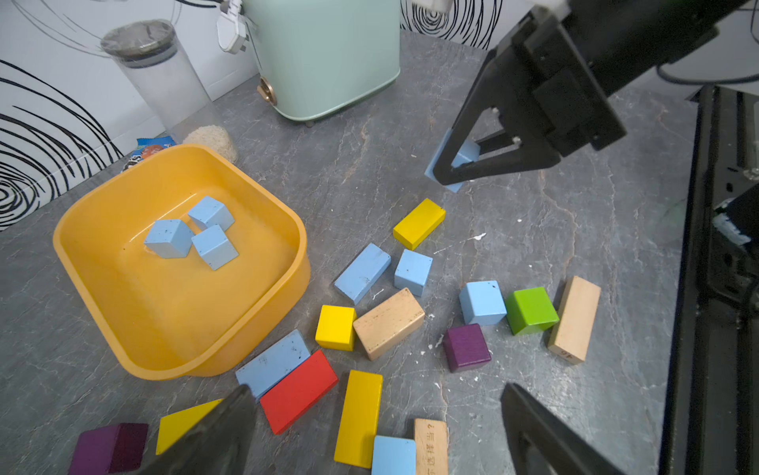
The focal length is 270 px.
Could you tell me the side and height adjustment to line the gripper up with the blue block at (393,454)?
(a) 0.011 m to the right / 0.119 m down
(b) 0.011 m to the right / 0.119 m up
(a)
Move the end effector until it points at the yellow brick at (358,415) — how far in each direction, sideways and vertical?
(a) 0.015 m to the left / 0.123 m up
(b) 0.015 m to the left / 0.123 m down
(b)
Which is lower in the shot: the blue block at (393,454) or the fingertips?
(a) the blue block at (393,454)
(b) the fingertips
(a)
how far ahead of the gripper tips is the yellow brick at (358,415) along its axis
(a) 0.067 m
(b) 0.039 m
(a)
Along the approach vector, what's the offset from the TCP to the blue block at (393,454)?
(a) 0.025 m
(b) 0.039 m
(b)
